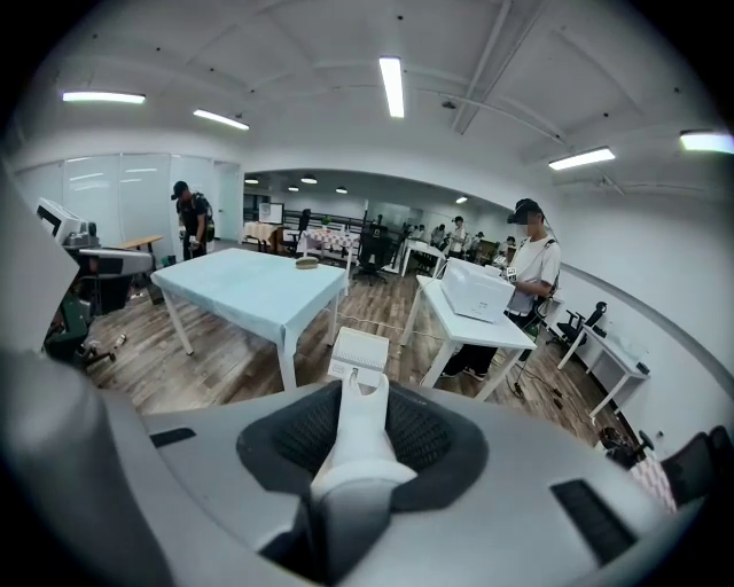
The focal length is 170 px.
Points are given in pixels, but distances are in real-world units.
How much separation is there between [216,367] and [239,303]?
909mm

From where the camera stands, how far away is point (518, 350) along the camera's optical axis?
813 mm

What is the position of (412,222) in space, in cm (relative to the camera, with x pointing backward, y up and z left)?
(-443.7, 207.9, -126.5)

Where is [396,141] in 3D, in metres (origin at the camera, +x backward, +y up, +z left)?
(-2.771, 3.187, -0.610)

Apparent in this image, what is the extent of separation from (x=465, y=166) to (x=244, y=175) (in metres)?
5.677

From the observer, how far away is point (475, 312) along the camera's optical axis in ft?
2.922

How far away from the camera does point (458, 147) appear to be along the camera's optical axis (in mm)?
2567

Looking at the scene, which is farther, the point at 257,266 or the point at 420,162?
the point at 420,162

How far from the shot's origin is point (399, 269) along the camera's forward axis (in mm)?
4233

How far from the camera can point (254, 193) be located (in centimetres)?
477.3

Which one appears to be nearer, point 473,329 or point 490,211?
point 473,329

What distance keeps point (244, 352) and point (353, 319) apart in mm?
1210

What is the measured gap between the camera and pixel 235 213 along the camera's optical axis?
4002 mm

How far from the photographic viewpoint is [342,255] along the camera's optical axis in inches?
162.16

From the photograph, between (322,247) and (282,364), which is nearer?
(282,364)

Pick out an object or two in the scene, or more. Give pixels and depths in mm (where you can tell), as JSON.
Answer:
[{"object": "white box", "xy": [481, 289], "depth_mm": 836}, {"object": "light-blue table", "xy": [248, 287], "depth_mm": 811}, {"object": "dustpan", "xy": [358, 350]}, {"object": "wooden floor", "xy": [205, 354]}, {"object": "white table", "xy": [492, 334], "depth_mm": 808}, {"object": "white shirt", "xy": [530, 271]}]

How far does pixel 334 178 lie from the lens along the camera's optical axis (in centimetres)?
433.8

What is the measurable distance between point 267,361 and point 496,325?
1.682 m
